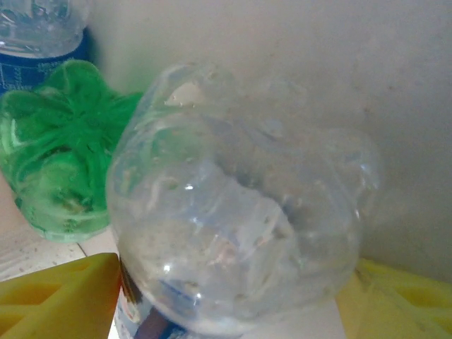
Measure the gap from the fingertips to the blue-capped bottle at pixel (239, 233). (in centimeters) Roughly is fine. It measures 3 cm.
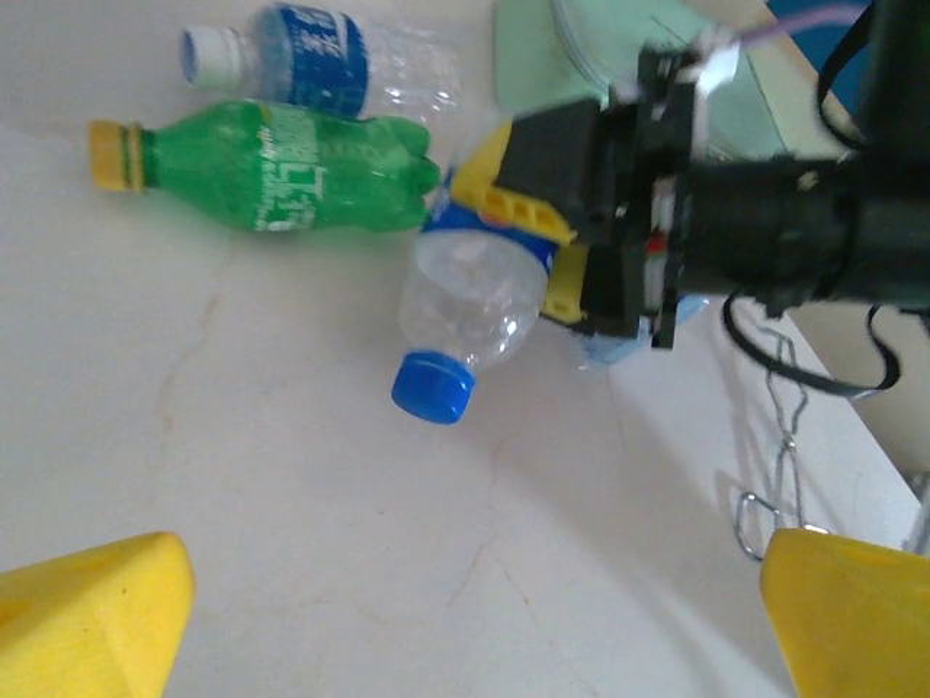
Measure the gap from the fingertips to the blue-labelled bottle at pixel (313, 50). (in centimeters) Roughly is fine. It measures 29 cm.
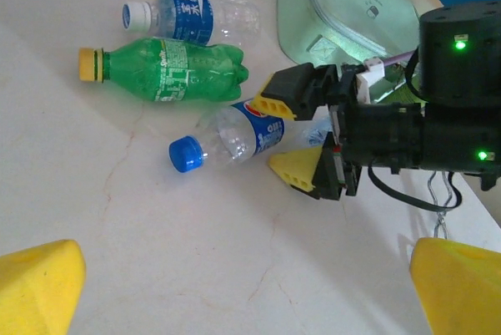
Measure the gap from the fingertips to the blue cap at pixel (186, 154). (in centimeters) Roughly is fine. It measures 20 cm.
